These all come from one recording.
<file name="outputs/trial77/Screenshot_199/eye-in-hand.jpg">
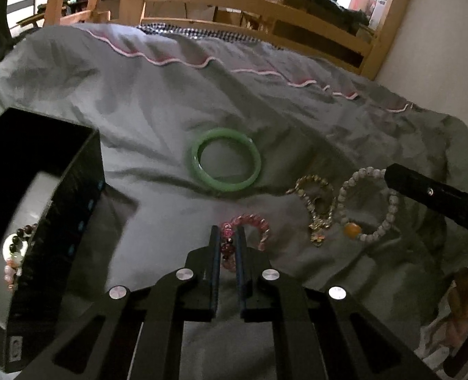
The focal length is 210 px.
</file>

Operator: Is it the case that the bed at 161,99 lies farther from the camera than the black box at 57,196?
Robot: yes
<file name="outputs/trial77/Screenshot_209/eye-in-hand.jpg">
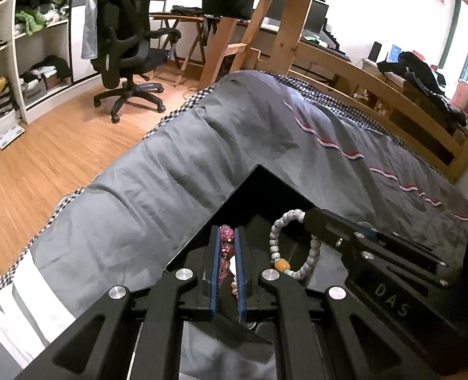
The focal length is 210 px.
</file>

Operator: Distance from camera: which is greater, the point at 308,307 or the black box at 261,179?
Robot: the black box at 261,179
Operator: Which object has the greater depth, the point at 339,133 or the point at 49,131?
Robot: the point at 49,131
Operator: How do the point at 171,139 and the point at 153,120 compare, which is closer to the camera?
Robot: the point at 171,139
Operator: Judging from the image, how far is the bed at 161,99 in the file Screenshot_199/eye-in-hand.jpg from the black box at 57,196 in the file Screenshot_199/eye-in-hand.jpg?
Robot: about 19.8 cm
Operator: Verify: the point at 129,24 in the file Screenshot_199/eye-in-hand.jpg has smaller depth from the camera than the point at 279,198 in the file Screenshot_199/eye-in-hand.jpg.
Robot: no
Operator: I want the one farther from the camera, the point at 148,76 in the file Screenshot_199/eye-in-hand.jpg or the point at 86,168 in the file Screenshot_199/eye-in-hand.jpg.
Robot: the point at 148,76 in the file Screenshot_199/eye-in-hand.jpg
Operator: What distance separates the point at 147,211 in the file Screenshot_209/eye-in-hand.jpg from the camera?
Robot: about 21.7 cm
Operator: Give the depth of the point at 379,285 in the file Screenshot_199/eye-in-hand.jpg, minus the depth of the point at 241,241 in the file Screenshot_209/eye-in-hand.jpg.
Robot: 5.1 cm
